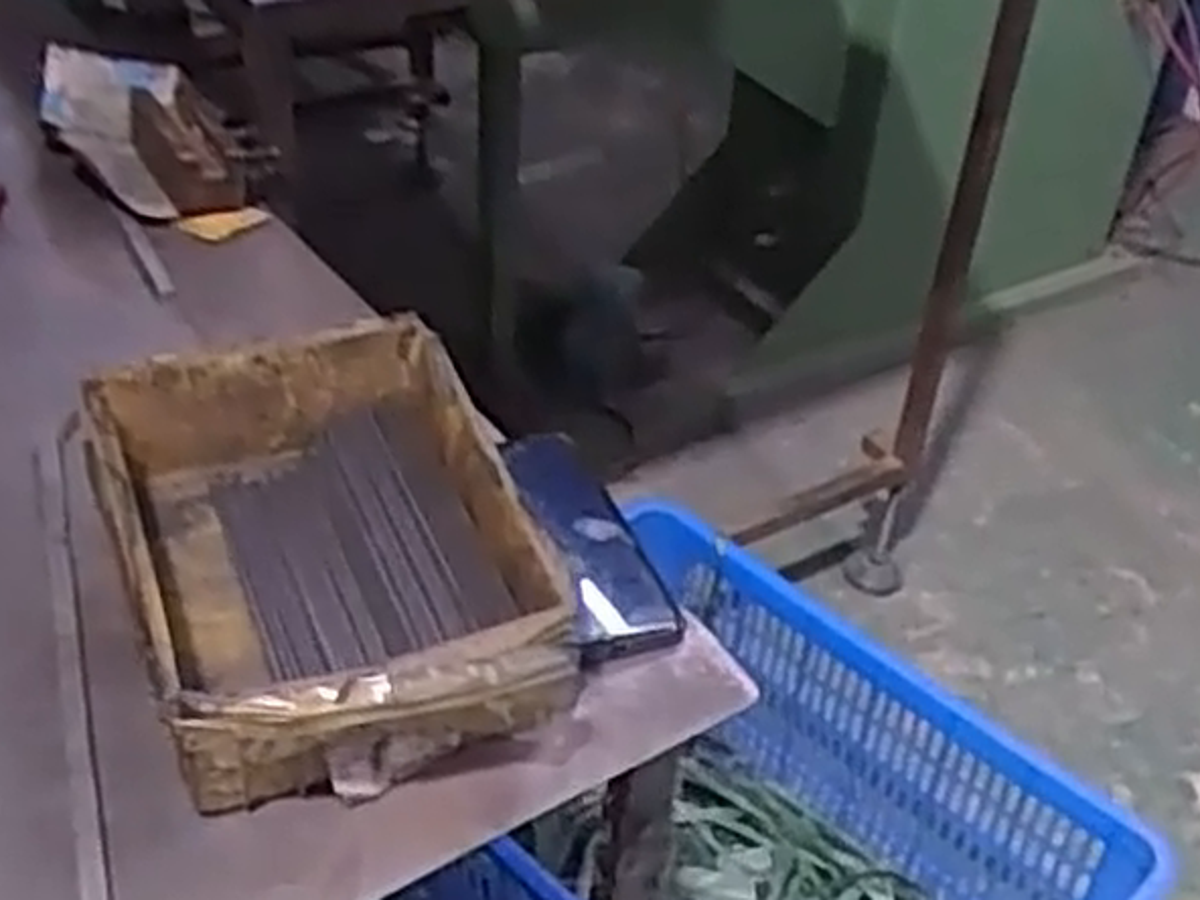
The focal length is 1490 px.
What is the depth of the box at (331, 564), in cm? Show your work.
Edges: (245, 347), (375, 796)
Physical span ≈ 22.4 cm
Apparent span = √((375 - 245)² + (796 - 347)²) = 467 px
Distance = focal length · physical span / apparent span = 1490 · 22.4 / 467 = 71.5 cm
